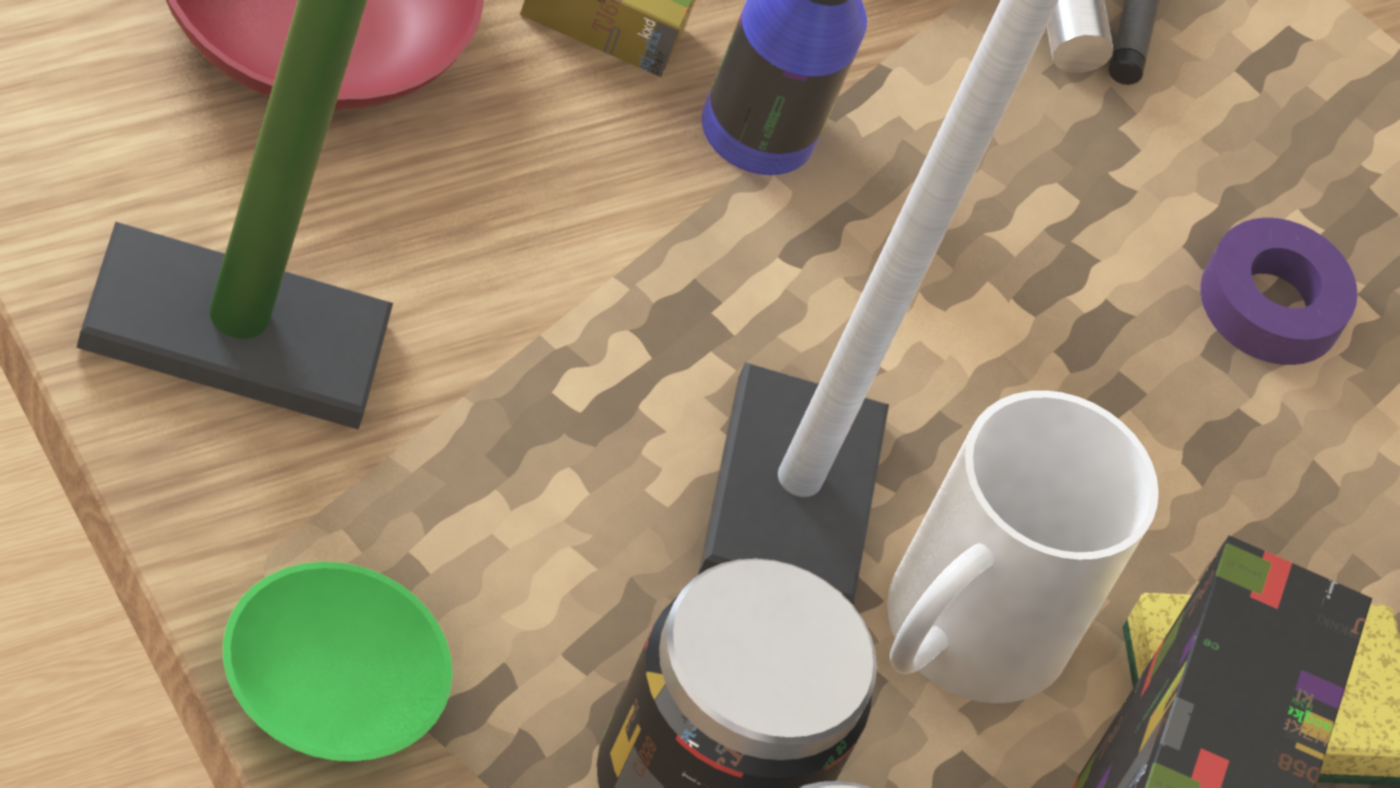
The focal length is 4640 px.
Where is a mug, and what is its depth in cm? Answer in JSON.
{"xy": [1002, 583], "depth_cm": 177.7}
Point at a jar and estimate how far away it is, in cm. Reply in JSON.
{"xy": [744, 685], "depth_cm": 168.8}
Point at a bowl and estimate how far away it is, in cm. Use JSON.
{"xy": [337, 661], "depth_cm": 176.9}
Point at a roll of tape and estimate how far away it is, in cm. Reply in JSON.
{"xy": [1264, 317], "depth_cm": 196.7}
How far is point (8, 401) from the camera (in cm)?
255.8
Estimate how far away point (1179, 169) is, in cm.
202.9
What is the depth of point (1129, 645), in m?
1.867
